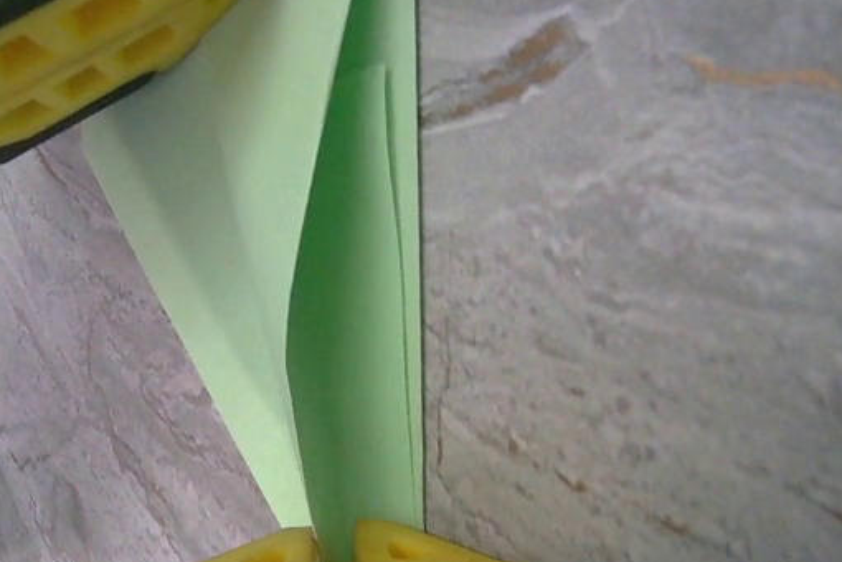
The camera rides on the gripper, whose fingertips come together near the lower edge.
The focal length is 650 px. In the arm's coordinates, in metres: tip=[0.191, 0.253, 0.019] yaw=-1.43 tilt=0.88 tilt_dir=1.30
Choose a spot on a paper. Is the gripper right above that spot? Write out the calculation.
Paper: at (355, 293)
Going straight down, the gripper lands at: (352, 547)
Error right in the image ≈ 0.000 m
Error up in the image ≈ 0.037 m
Image right, in the arm's axes = (cos(yaw), sin(yaw)) = (cos(-1.43), sin(-1.43)) = (0.140, -0.990)
Image up, in the arm's axes = (-sin(yaw), cos(yaw)) = (0.990, 0.140)
Move = error right * image right + error up * image up = 0.000 * (0.140, -0.990) + 0.037 * (0.990, 0.140) = (0.037, 0.005) m
New position = tip + move = (0.191, 0.253) + (0.037, 0.005) = (0.228, 0.258) m
Distance to move = sqrt(0.037^2 + 0.005^2) = 0.037 m
Lined up (within 0.02 m)? 0.037 >= 0.02, so no
